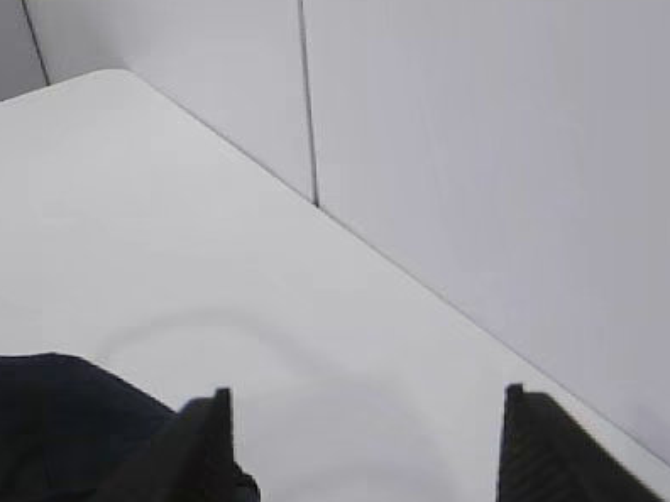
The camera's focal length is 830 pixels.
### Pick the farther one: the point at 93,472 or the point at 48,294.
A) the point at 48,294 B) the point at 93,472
A

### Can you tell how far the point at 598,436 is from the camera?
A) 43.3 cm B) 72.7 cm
A

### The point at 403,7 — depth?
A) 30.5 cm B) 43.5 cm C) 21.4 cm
B

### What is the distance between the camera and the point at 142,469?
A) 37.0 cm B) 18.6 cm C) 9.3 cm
C

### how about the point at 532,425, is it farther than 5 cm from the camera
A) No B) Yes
B

